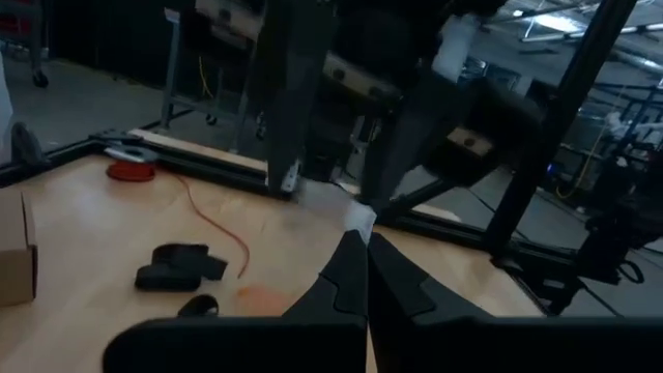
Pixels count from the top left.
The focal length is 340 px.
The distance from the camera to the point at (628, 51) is 4.077 m.
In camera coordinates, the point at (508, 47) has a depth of 4.581 m.
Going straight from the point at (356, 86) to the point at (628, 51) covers 5.560 m.
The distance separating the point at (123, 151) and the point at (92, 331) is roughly 0.331 m.
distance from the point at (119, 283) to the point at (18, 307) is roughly 0.068 m
